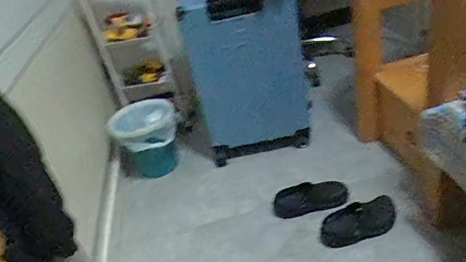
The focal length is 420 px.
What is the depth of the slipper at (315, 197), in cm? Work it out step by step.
Opposite edges: (273, 206), (347, 188)
Actual size across the view ~ 25.0 cm
Size in the image = sqrt((347 - 273)**2 + (206 - 188)**2) = 76 px
Depth = focal length * actual size / size in the image = 420 * 25.0 / 76 = 138.2 cm
